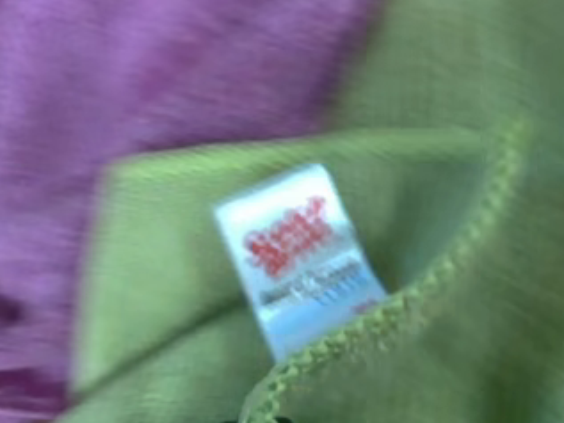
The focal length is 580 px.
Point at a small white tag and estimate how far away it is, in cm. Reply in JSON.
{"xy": [310, 281], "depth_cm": 11.6}
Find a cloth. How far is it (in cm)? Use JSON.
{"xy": [32, 57], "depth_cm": 14.0}
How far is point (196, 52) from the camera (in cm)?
13.3
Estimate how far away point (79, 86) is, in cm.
14.2
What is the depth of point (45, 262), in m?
0.137
